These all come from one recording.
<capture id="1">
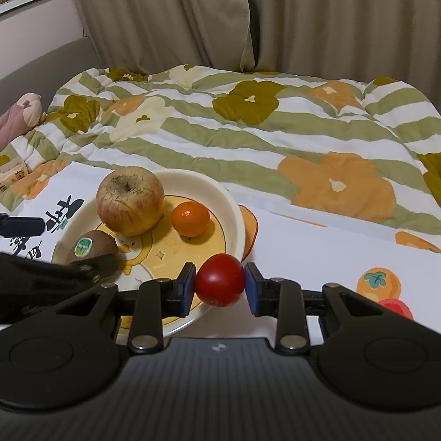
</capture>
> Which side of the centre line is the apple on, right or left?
left
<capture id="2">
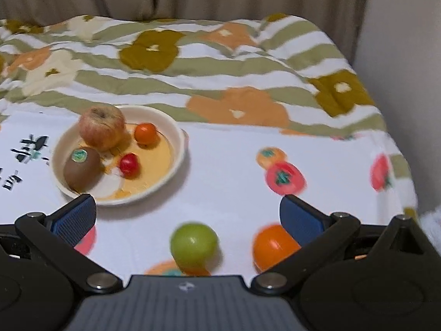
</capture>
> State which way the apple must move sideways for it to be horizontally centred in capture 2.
right
